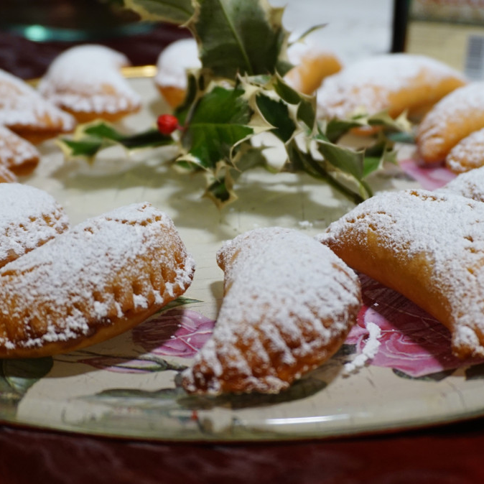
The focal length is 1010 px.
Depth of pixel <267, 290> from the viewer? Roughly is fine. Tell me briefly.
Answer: I'd estimate 0.29 m.
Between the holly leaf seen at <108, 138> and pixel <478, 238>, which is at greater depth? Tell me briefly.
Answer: The holly leaf seen at <108, 138> sits farther back.
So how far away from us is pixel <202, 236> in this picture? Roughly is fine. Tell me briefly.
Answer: 0.39 m from the camera.
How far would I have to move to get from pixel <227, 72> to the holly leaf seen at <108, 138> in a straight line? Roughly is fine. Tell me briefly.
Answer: Looks like 0.07 m.
